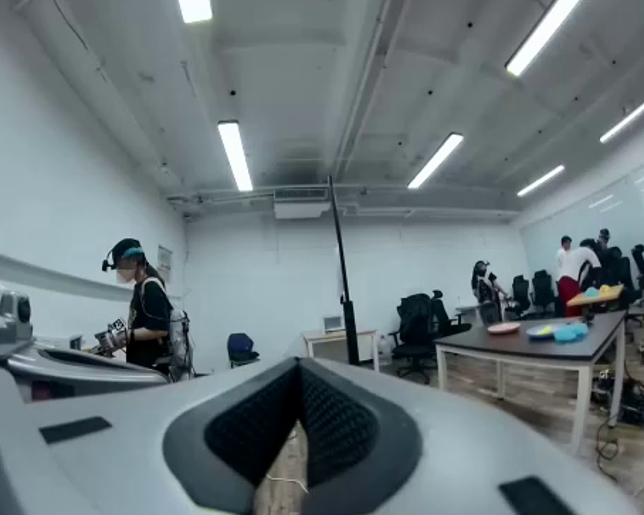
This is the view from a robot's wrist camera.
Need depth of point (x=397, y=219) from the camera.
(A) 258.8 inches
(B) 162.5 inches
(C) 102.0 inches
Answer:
(B) 162.5 inches
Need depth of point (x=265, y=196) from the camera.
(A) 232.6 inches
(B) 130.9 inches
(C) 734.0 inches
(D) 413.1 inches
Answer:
(B) 130.9 inches
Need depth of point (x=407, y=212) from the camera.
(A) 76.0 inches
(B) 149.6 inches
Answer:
(B) 149.6 inches
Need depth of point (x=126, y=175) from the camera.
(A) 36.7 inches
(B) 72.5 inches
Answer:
(B) 72.5 inches
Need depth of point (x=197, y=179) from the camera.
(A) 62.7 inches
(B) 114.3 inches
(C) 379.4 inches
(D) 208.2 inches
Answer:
(B) 114.3 inches
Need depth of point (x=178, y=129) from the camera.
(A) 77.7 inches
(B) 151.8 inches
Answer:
(A) 77.7 inches
